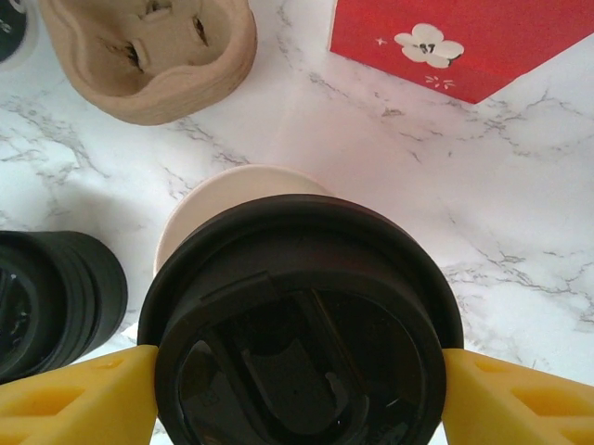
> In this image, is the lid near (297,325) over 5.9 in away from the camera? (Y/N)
N
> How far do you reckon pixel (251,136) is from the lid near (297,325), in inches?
approximately 7.8 in
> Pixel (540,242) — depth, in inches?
approximately 9.9 in
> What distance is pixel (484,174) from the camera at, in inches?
approximately 9.9 in
